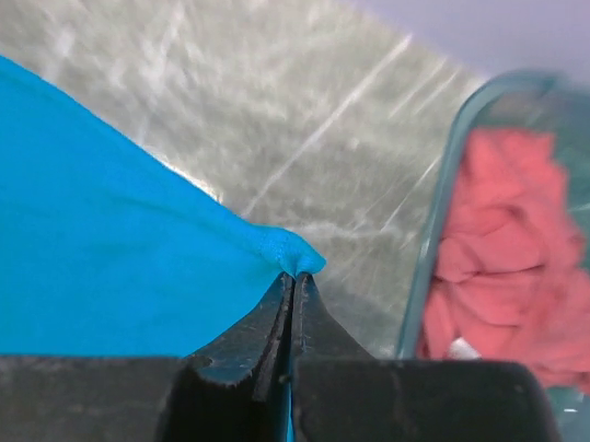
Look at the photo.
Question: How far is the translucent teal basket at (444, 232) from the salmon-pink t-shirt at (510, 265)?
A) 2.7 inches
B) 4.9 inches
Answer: A

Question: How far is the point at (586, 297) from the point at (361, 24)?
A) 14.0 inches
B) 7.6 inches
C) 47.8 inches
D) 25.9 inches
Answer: A

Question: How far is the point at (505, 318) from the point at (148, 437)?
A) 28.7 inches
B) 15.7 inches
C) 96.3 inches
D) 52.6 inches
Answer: B

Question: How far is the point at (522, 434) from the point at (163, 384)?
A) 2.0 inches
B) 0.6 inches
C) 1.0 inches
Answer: C

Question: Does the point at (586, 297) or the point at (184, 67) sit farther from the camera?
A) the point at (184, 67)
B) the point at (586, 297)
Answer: A

